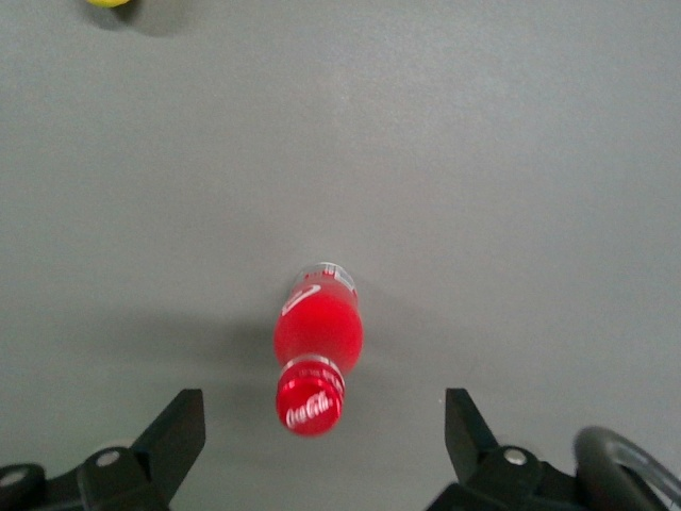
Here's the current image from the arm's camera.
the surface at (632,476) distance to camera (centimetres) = 28.9
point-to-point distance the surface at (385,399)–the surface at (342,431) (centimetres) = 4.8
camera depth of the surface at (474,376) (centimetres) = 36.0
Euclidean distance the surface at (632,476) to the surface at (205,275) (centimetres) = 35.1
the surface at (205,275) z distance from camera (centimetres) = 33.5
